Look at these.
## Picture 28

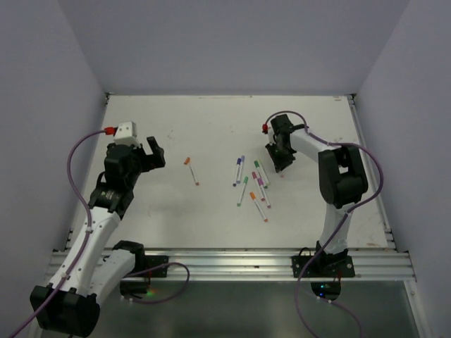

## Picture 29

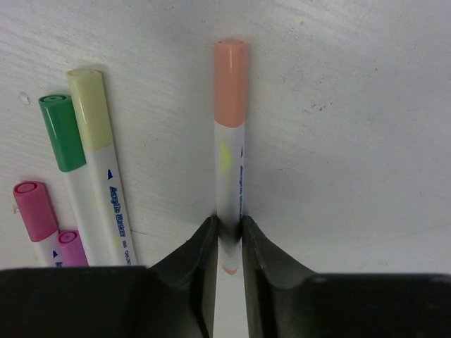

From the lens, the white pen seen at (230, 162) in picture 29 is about 11.9 centimeters away.
